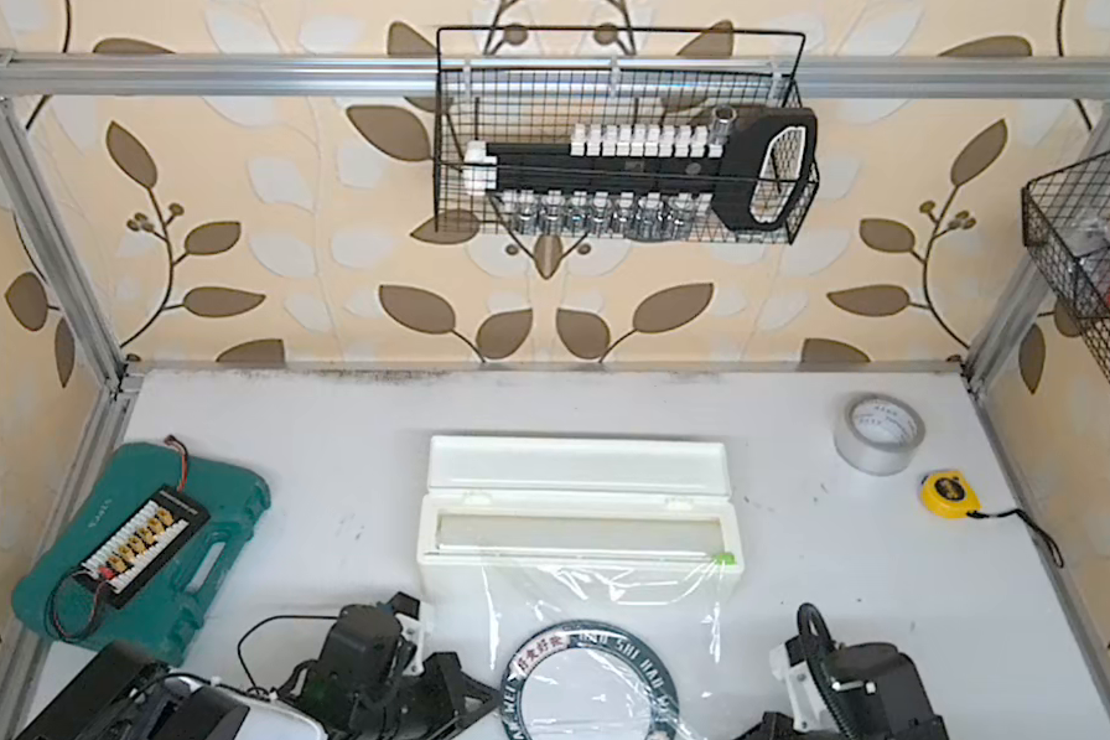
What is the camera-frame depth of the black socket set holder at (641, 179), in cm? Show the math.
Actual size ≈ 10.4 cm
Edges: (641, 125), (641, 233)
Size in the image = 233 - 125 = 108 px
Focal length ≈ 910 px
Distance from the camera = focal length · actual size / size in the image = 910 · 10.4 / 108 = 87.6 cm
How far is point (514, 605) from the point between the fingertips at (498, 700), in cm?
9.6
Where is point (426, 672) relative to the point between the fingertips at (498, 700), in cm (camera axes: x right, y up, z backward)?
-6.7, 4.4, 6.7
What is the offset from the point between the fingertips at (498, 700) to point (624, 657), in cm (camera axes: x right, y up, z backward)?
13.2, 3.5, -4.1
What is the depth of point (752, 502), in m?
1.095
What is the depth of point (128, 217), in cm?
109.4
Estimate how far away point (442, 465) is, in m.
1.038
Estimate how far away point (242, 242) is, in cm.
111.8
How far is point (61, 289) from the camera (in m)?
1.144
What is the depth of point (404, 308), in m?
1.189
